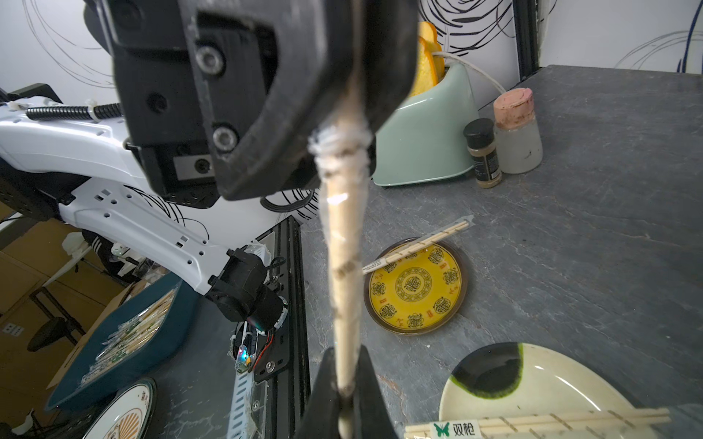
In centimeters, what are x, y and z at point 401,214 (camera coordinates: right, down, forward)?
(11.3, -0.7, 48.7)

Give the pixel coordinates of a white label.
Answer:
[455,430]

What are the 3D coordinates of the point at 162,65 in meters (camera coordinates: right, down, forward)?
(-0.066, -0.052, 0.090)

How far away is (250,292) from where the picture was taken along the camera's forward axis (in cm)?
38.6

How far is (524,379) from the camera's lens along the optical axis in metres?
0.23

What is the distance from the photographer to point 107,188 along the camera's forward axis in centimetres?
31.3

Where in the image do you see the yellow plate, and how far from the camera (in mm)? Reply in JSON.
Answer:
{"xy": [415, 289], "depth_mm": 360}

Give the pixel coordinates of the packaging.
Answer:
(342,227)

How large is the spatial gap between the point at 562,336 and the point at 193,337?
0.66 m

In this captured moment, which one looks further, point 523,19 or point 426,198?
point 523,19

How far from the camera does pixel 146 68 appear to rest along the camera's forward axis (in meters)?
0.09

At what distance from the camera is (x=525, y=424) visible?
0.21 meters

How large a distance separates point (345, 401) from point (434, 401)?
255mm

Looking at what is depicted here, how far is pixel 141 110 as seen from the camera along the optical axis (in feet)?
0.30

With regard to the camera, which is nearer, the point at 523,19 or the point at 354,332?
the point at 354,332

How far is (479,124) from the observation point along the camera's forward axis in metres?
0.37

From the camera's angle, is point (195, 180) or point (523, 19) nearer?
point (195, 180)

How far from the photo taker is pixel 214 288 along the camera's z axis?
14.02 inches

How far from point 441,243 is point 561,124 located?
0.30 m

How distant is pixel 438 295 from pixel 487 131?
0.23m

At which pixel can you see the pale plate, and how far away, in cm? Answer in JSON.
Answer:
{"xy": [551, 376], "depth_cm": 22.5}
